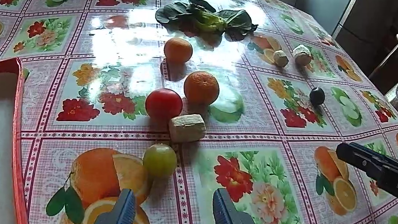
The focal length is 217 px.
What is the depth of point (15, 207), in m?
0.103
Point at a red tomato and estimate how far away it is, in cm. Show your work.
Location: (164, 103)
Opposite edges: (147, 113), (179, 95)
Size in the image = sqrt((179 - 147)^2 + (113 - 95)^2) = 37 px
True size: about 3.2 cm
Depth = focal length * true size / size in the image = 217 * 3.2 / 37 = 18.8 cm
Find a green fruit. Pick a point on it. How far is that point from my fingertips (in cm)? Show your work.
Where the fingertips would meet: at (173, 194), depth: about 13.1 cm
Green fruit: at (160, 159), depth: about 15.5 cm
Forward = object depth - fingertip depth = 15.5 - 13.1 = 2.4 cm
Right of the fingertips: about -0.9 cm
Down from the fingertips: about -1.9 cm
Total distance = sqrt(forward^2 + right^2 + down^2) = sqrt(2.4^2 + (-0.9)^2 + (-1.9)^2) = 3.2 cm
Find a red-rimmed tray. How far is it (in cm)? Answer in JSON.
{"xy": [15, 133], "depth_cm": 13.3}
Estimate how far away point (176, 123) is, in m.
0.175
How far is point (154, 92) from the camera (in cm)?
18.5
